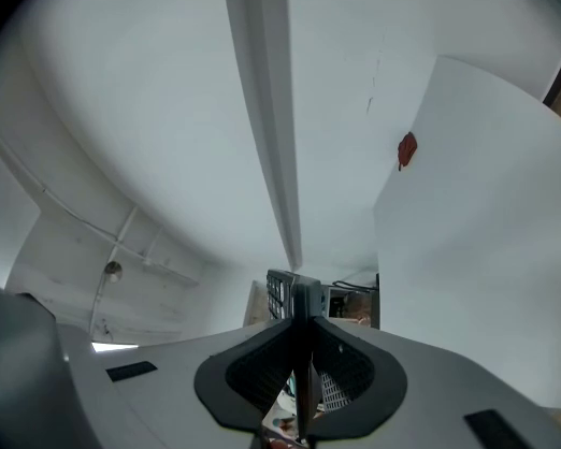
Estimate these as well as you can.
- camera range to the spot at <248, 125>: 0.57 meters.
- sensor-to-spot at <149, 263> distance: 1.39 meters.
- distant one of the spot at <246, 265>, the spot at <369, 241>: The spot at <246, 265>.
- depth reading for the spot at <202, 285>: 2.12 meters.
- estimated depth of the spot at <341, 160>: 0.73 meters.
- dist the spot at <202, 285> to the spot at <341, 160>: 2.29 meters.
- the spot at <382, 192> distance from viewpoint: 0.82 meters.
